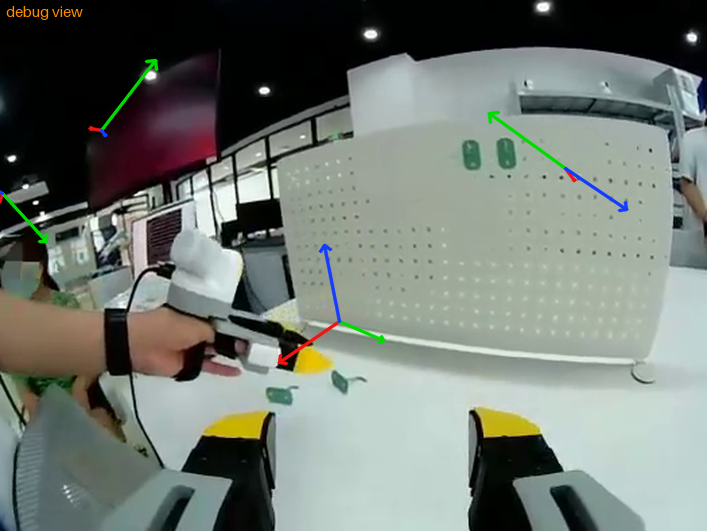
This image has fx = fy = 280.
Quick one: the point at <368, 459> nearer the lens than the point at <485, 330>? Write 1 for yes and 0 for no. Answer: 1
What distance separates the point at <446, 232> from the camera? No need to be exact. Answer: Around 41 cm
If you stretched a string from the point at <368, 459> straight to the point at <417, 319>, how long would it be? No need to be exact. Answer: Around 27 cm
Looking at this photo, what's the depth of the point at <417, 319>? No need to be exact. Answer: Around 48 cm
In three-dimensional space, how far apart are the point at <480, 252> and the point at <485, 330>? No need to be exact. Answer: Around 13 cm
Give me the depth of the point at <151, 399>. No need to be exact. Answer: Around 37 cm
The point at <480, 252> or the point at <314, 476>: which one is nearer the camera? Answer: The point at <314, 476>
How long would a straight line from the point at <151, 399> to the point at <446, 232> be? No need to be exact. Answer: Around 57 cm
